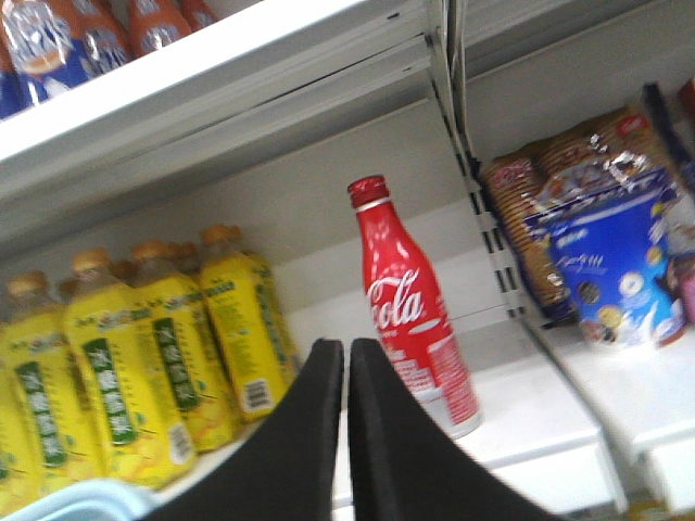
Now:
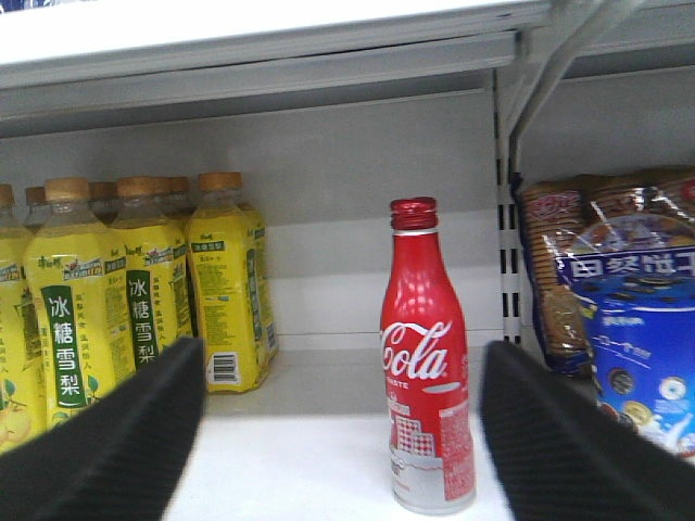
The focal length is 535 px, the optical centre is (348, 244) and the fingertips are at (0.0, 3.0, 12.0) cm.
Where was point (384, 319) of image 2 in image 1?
[366, 285]
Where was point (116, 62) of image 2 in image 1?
[104, 142]
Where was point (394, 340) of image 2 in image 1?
[376, 297]
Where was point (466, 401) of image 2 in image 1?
[450, 335]
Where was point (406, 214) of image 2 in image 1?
[360, 191]
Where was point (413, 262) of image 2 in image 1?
[375, 228]
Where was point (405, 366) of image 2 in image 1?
[390, 316]
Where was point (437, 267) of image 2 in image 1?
[396, 226]
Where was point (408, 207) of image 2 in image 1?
[361, 185]
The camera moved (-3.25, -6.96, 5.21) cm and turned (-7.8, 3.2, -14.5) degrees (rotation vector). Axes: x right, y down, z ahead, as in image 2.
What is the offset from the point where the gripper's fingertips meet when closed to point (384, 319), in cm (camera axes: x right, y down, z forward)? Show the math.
In image 1: (366, 285)
Lens distortion: small
With the camera's turn undone = (366, 285) rotated by (7.8, -3.2, 14.5) degrees = (335, 212)
Parallax in y = 212 − 319 = -107 px
Pixels from centre = 212 − 244 = -32 px
Depth = (focal length × move down − pixels from centre × move ahead) / parallax = (535 × (-6.96) − (-32) × 5.21) / (-107) = (-3723.6 − (-166.72)) / (-107) = -3556.88 / (-107) = 33.2 cm
Right of the camera = (x − centre x) × depth / focal length = (384 − 348) × 33.2 / 535 = 2.2 cm
Down from the camera = (y − centre y) × depth / focal length = (319 − 244) × 33.2 / 535 = 4.7 cm
From the fingertips = (right, down, depth) − fingertips = (2.2, 4.7, 33.2) − (0.0, 3.0, 12.0) = (2.2, 1.7, 21.2) cm
Between the fingers? no
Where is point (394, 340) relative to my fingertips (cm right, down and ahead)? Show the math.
In image 1: (376, 297)
Lens distortion: small
With the camera's turn undone = (376, 297) rotated by (7.8, -3.2, 14.5) degrees = (341, 226)
Parallax in y = 226 − 340 = -114 px
Pixels from centre = 226 − 244 = -18 px
Depth = (focal length × move down − pixels from centre × move ahead) / parallax = (535 × (-6.96) − (-18) × 5.21) / (-114) = (-3723.6 − (-93.78)) / (-114) = -3629.82 / (-114) = 31.8 cm
Right of the camera = (x − centre x) × depth / focal length = (394 − 348) × 31.8 / 535 = 2.7 cm
Down from the camera = (y − centre y) × depth / focal length = (340 − 244) × 31.8 / 535 = 5.7 cm
From the fingertips = (right, down, depth) − fingertips = (2.7, 5.7, 31.8) − (0.0, 3.0, 12.0) = (2.7, 2.7, 19.8) cm
Between the fingers? no
